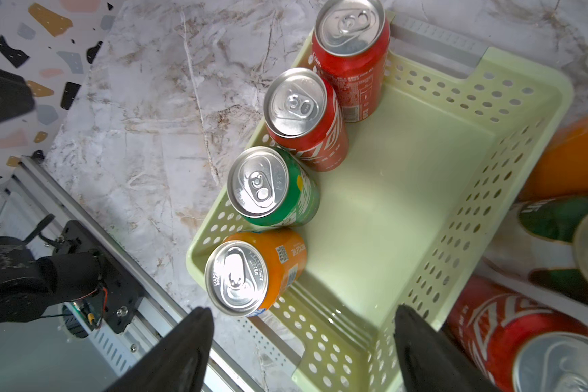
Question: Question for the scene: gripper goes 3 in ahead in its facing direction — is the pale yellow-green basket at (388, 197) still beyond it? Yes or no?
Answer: yes

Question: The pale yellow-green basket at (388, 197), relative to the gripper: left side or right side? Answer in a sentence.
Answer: The answer is right.

